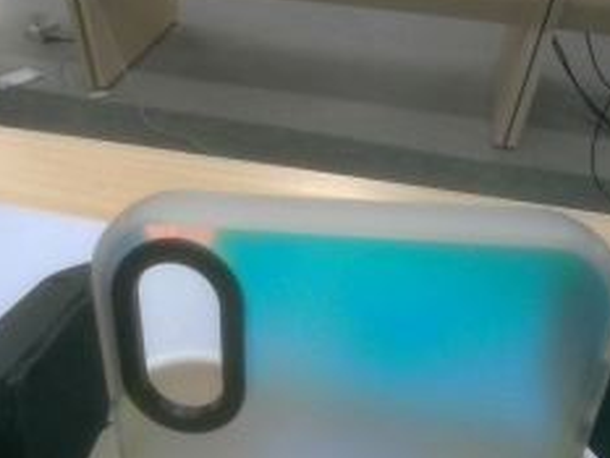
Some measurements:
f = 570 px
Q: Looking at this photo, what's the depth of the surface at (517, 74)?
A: 1512 mm
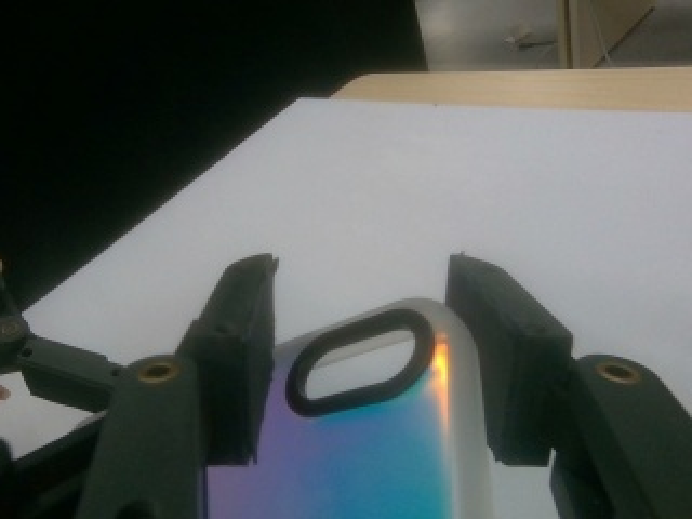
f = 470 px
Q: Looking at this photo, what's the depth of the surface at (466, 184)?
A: 323 mm
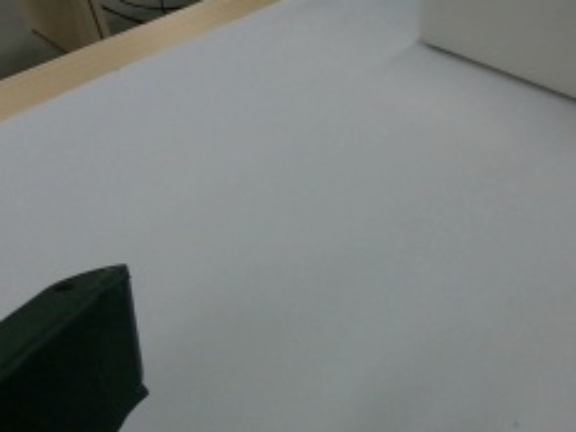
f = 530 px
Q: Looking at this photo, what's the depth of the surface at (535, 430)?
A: 189 mm
